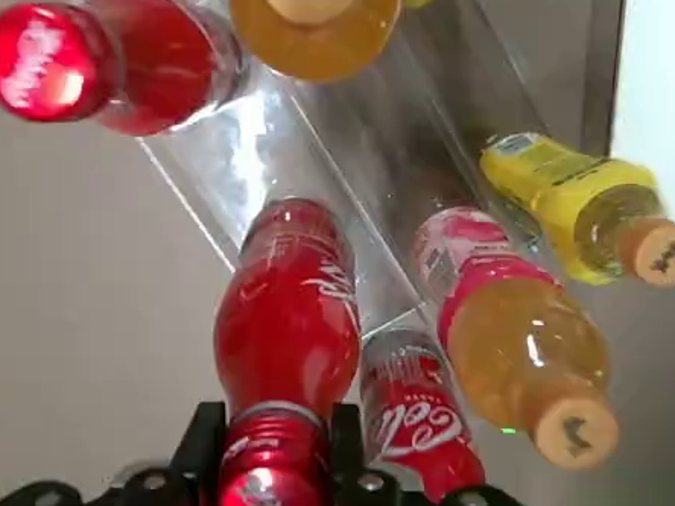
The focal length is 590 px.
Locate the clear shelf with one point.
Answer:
(204, 164)

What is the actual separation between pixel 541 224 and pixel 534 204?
0.01 metres

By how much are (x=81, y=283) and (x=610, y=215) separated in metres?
0.41

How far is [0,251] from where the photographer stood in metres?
0.49

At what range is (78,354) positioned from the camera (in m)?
0.52

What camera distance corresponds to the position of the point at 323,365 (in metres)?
0.17

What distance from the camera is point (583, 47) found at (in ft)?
1.48

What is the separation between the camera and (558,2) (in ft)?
1.45

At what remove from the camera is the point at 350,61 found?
20.9 cm

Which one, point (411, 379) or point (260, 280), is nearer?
point (260, 280)

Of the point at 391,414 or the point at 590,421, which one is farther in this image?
the point at 391,414

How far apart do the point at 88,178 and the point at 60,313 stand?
0.415ft

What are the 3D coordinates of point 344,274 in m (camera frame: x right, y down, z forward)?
(0.002, 0.008, 0.224)

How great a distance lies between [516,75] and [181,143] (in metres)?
0.28

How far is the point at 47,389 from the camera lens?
1.734 ft

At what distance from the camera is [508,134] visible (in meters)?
0.47

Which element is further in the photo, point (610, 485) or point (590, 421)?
point (610, 485)

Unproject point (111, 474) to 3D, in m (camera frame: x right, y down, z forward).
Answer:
(-0.217, 0.213, 0.557)
